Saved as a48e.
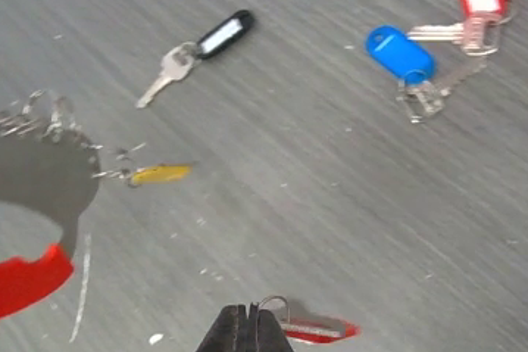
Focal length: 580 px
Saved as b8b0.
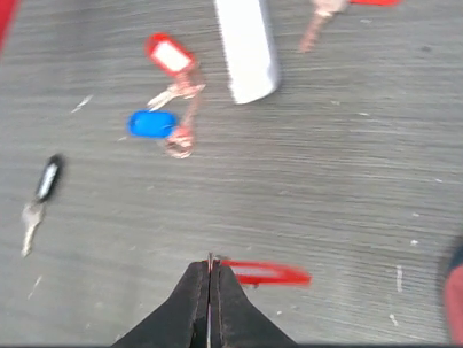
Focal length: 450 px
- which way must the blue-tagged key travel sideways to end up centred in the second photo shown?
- Right
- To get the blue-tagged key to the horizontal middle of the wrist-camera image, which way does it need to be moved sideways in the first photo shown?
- Left
